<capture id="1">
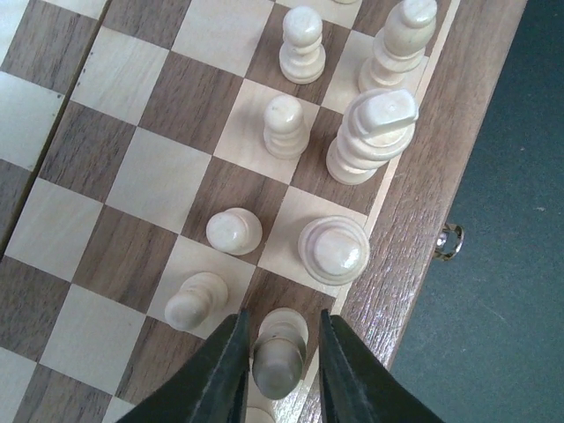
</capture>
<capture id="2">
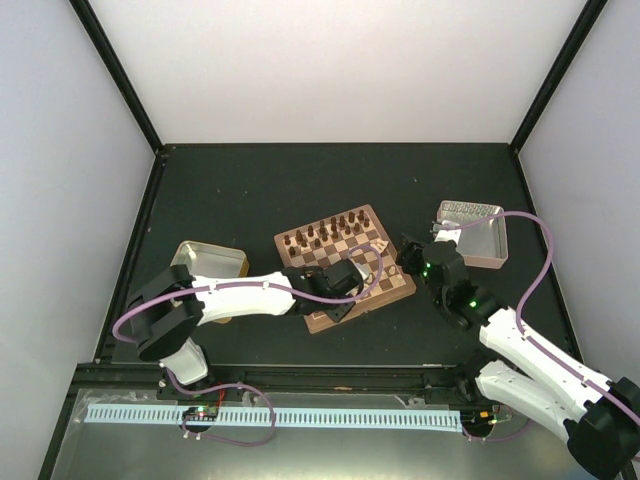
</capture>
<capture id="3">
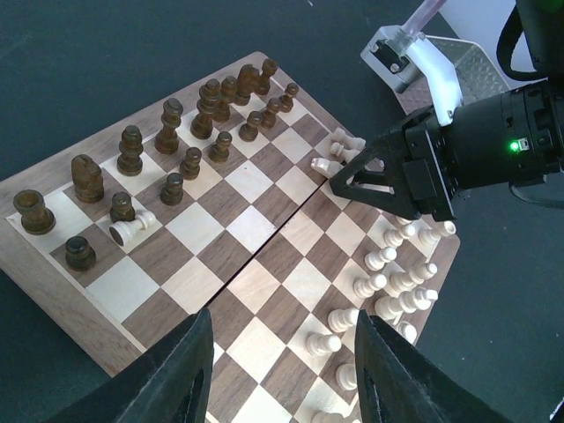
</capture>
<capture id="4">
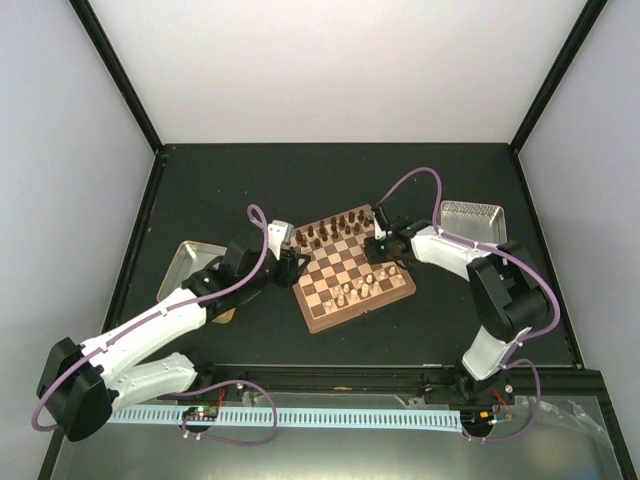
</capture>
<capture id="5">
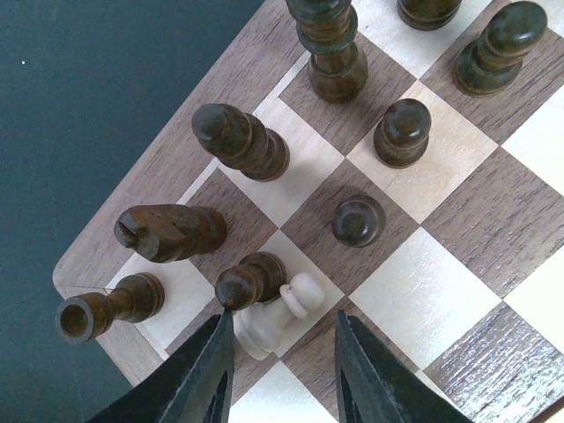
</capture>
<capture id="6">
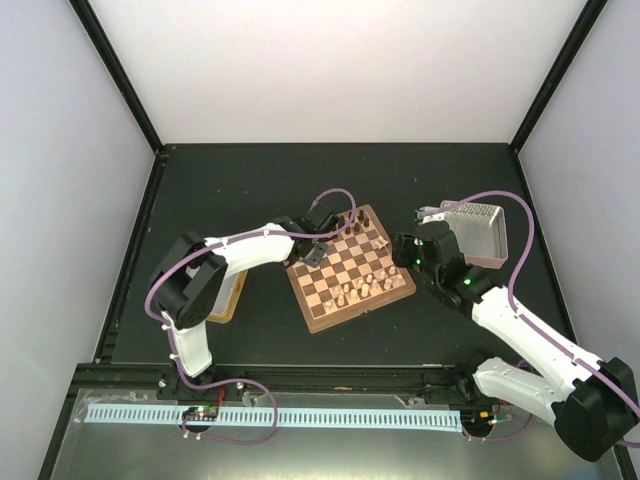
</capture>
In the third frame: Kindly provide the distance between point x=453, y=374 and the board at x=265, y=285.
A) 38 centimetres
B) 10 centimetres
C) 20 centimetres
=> C
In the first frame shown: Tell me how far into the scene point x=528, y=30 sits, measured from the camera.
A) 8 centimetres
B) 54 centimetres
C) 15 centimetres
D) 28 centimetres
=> C
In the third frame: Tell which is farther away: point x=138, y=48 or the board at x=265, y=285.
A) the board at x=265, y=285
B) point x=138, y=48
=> B
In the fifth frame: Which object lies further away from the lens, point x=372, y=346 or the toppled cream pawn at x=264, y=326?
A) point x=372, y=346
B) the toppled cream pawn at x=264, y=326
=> B
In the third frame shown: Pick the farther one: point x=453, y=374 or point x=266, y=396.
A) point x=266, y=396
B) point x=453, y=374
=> B
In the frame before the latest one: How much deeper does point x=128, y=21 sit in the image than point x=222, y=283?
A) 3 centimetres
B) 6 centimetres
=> B
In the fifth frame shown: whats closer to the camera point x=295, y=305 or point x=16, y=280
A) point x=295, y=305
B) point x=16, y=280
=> A
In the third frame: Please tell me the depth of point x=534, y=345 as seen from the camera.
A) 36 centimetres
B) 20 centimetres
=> A
